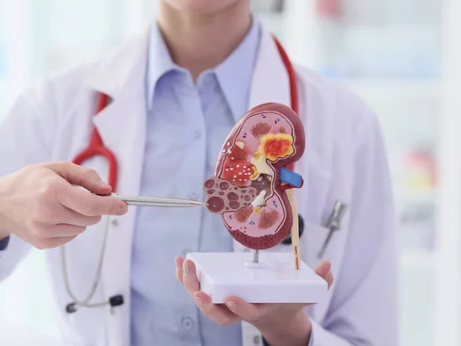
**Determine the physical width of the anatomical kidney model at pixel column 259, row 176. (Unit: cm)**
Best guess: 7.3 cm.

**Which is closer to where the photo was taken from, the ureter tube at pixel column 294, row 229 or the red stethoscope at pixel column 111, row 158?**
It looks like the ureter tube is nearer.

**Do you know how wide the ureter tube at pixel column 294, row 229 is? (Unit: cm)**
Best guess: 0.6 cm.

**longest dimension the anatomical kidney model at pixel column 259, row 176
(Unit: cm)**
close to 12.2 cm

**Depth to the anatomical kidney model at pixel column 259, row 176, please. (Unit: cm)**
The anatomical kidney model at pixel column 259, row 176 sits about 85.0 cm away.

